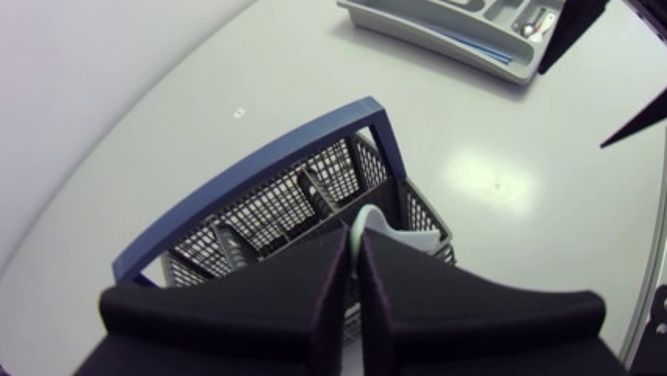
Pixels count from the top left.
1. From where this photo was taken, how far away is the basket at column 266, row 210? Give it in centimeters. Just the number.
35.2
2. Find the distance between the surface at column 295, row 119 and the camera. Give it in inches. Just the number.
20.2
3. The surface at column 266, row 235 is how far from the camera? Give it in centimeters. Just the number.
37.9
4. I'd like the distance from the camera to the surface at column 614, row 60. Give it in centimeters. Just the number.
43.4
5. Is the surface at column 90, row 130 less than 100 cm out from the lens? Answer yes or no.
yes
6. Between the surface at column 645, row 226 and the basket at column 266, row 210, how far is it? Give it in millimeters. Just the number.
444
